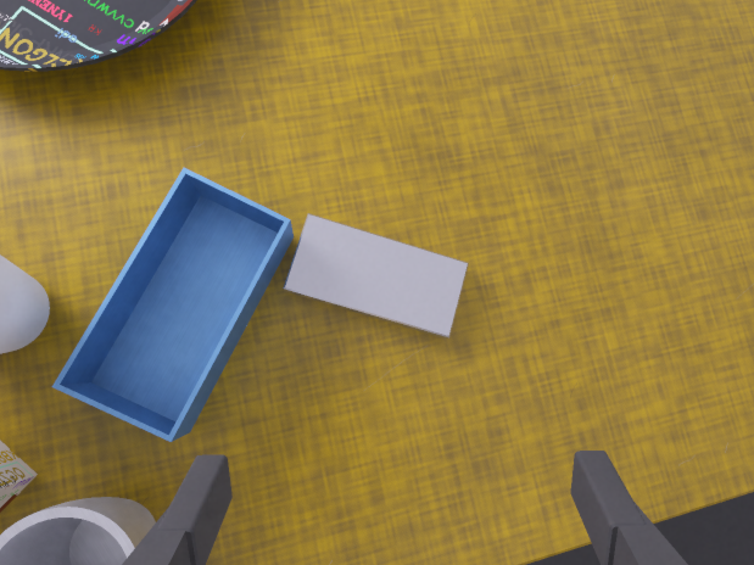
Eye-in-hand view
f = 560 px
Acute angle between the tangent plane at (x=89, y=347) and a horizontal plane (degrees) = 89
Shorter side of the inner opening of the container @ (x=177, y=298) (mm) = 52
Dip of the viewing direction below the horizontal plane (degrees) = 80
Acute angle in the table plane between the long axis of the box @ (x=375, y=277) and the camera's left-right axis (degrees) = 16
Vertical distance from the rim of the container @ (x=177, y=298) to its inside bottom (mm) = 35
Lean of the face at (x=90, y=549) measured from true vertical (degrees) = 90
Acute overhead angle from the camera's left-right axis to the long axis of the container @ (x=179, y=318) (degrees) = 65
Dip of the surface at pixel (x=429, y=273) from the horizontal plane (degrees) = 0
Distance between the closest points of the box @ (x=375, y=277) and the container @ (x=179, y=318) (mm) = 4
